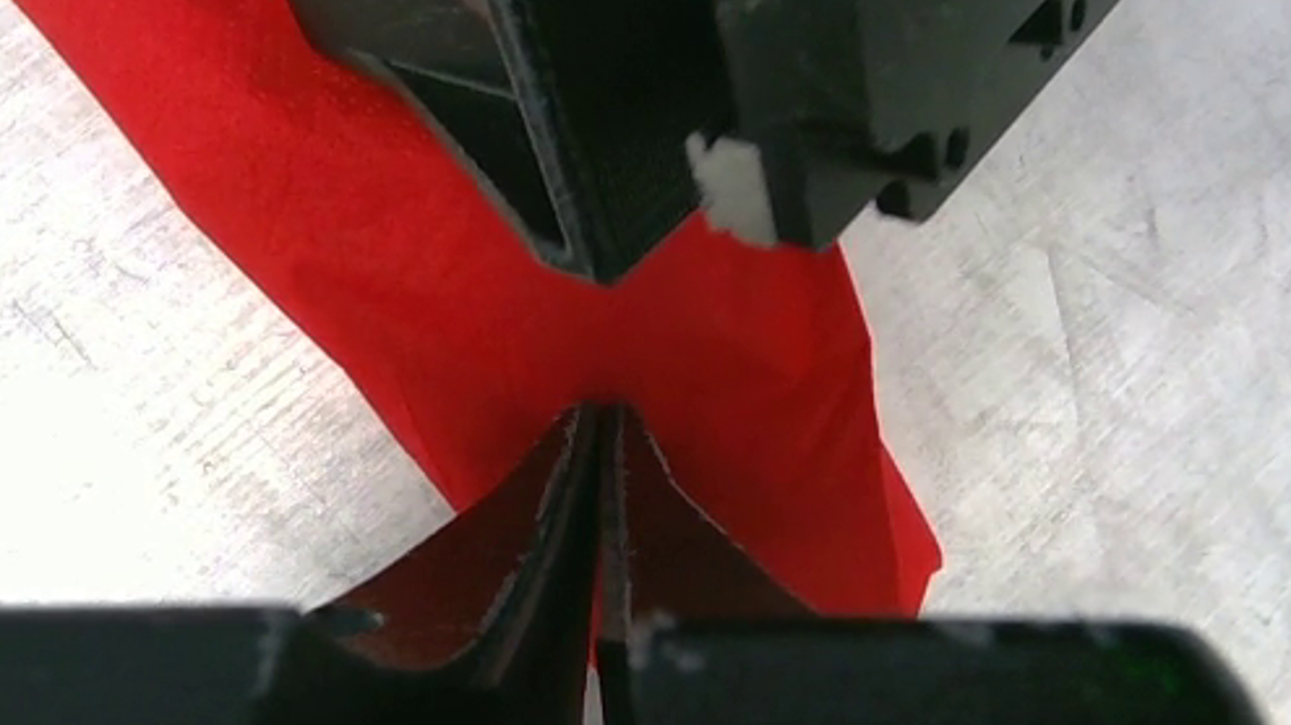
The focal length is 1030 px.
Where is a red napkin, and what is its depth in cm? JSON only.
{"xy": [293, 157], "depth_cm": 14.8}
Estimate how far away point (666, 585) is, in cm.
8.3
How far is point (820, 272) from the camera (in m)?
0.16
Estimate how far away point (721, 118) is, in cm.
7.4
